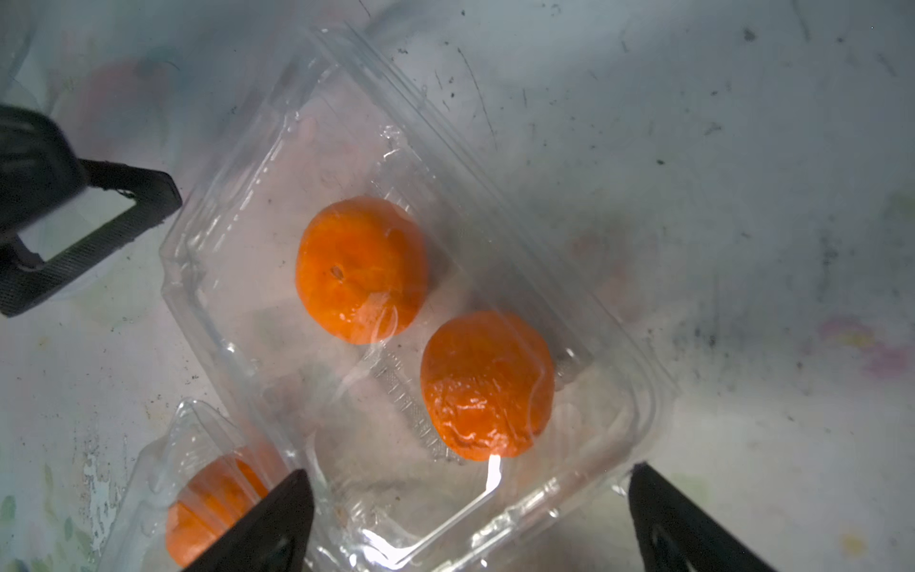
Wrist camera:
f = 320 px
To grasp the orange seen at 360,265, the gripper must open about 5.9 centimeters.
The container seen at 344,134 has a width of 30.1 centimeters.
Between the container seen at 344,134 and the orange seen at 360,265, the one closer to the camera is the orange.
